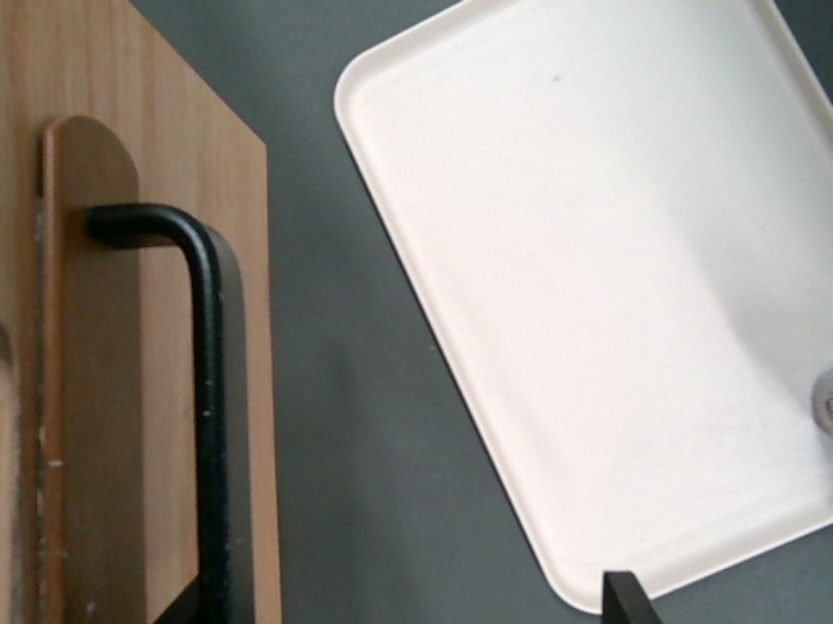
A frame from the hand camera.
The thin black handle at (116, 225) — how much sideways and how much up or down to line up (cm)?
Left 7.0 cm, up 8.7 cm.
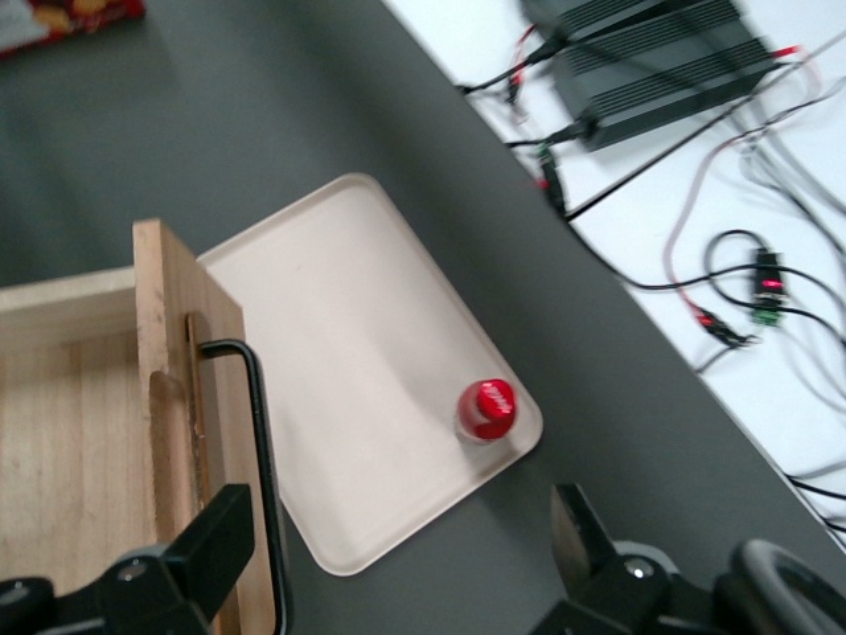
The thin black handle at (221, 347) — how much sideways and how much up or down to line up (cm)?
Left 10.7 cm, up 2.0 cm.
